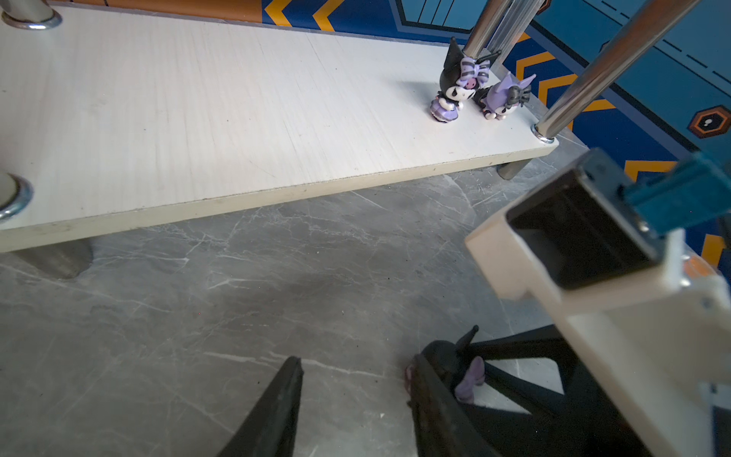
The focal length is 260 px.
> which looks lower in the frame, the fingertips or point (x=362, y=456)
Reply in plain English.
Point (x=362, y=456) is lower in the frame.
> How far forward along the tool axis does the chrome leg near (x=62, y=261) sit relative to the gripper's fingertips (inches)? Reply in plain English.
Depth-wise, along the approach, the chrome leg near (x=62, y=261) lies in front of the fingers by 2.7 inches.
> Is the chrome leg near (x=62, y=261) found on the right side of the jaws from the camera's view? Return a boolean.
False
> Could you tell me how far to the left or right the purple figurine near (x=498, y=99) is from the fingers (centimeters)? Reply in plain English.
To be in line with the purple figurine near (x=498, y=99), the fingertips should slide 15.3 centimeters right.
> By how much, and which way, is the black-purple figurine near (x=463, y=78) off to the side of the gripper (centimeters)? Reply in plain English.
For the fingers to line up with the black-purple figurine near (x=463, y=78), the hand should shift 9.2 centimeters right.
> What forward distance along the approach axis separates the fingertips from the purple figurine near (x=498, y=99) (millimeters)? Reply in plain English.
In the pointing direction, the distance still to close between the jaws and the purple figurine near (x=498, y=99) is 241 millimeters.
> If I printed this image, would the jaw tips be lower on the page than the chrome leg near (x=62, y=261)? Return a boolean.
True.
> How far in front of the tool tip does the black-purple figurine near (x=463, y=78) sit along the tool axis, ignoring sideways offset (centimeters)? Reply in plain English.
For the fingertips to be even with the black-purple figurine near (x=463, y=78), the arm must advance 18.9 centimeters.
